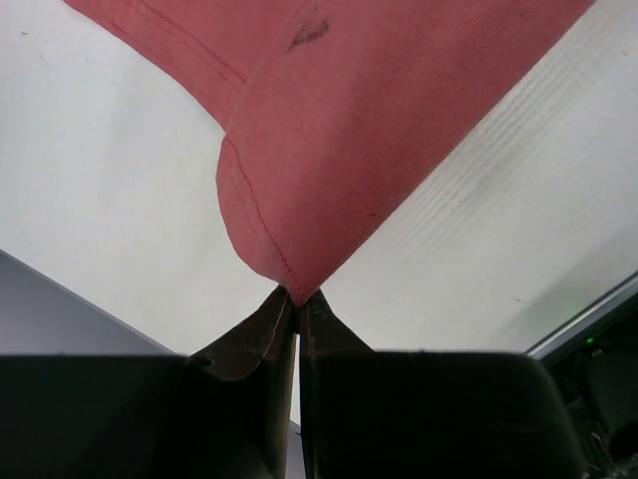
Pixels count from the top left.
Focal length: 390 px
Now find how far the spot at pixel (159, 263) is from the spot at pixel (185, 115). I need it in inches. Digits only. Answer: 4.9
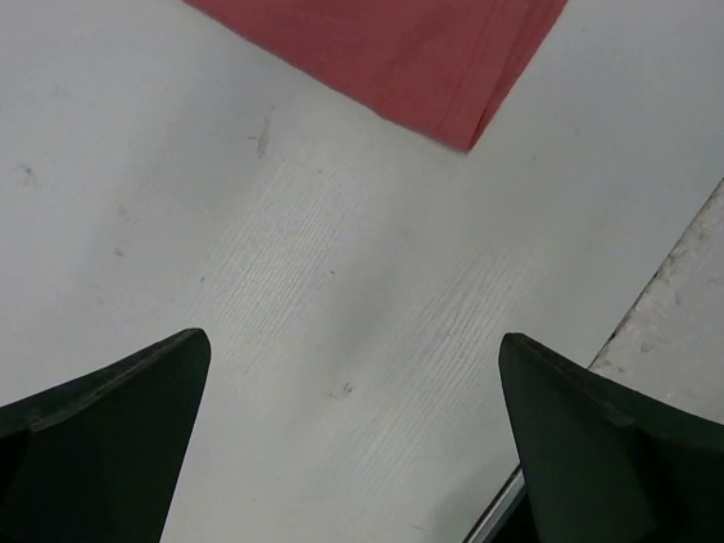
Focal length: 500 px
Now find how far the spot at pixel (44, 120) is from the spot at pixel (36, 335). I need it in inches. Digits only. Answer: 6.1
